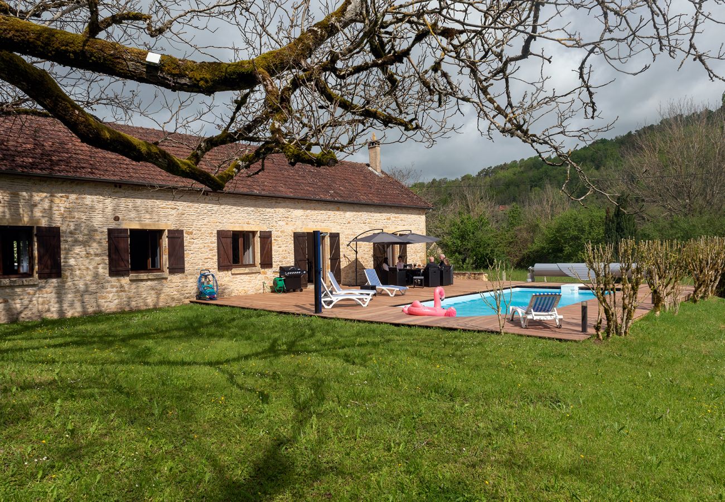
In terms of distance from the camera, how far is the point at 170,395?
5004 mm

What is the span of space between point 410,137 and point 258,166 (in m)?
10.9

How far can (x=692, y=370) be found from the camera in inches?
234

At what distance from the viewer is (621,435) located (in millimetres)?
4047

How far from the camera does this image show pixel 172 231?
13.1 metres

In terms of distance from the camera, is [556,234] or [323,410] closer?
[323,410]

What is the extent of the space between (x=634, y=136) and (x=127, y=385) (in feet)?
107

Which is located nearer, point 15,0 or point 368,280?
point 15,0

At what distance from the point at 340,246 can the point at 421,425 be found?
13.6 m

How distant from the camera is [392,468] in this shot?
3613 millimetres

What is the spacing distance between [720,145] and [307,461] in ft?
93.8

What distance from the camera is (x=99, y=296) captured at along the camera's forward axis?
464 inches

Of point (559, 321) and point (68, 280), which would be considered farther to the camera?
point (68, 280)

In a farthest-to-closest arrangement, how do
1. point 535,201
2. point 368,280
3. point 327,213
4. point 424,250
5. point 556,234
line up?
point 535,201 → point 556,234 → point 424,250 → point 327,213 → point 368,280

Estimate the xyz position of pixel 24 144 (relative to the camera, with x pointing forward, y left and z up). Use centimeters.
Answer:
(1123, 775, 245)

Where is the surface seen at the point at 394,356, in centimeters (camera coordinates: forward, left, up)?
(671, -44, -144)

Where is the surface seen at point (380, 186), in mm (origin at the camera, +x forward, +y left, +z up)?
(20656, -765, 2744)

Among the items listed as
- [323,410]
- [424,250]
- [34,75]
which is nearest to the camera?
[34,75]

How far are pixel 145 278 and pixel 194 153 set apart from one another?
26.6 ft

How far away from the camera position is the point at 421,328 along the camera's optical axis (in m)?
8.93

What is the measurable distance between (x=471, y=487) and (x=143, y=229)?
11.7 m

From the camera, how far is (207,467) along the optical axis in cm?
365

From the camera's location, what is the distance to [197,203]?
45.1 feet
